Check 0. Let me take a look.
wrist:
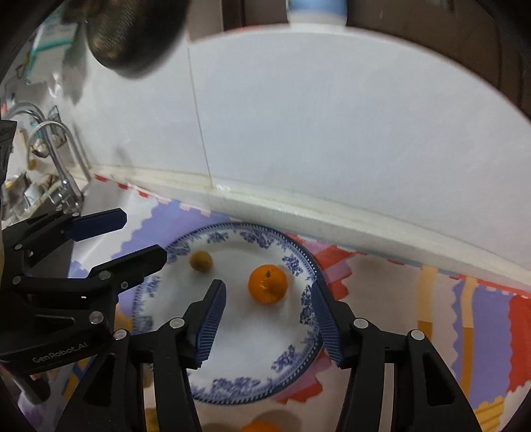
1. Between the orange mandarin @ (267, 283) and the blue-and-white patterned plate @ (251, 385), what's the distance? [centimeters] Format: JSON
{"value_cm": 9.8}
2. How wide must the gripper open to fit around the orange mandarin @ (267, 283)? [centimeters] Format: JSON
{"value_cm": 4.1}
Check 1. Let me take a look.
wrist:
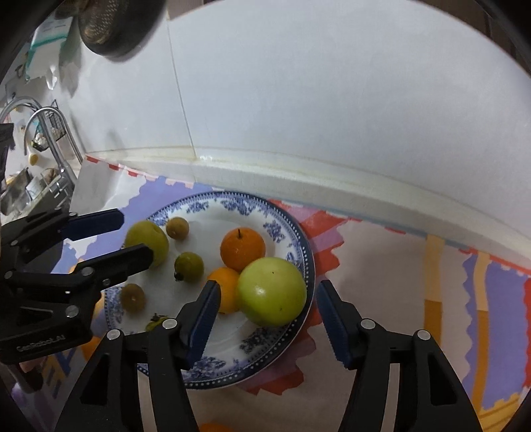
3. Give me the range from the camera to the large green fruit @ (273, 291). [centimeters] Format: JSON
{"value_cm": 12.0}
